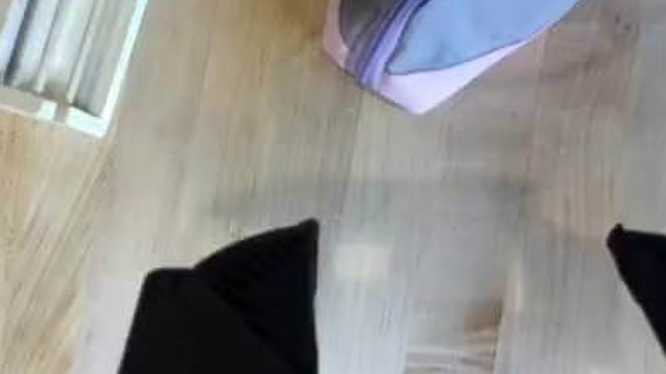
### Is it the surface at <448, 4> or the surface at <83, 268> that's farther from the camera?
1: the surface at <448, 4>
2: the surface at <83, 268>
2

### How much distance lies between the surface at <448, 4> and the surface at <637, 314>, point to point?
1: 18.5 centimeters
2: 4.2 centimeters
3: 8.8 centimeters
1

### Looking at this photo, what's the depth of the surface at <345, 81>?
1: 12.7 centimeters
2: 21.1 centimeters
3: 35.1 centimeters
3

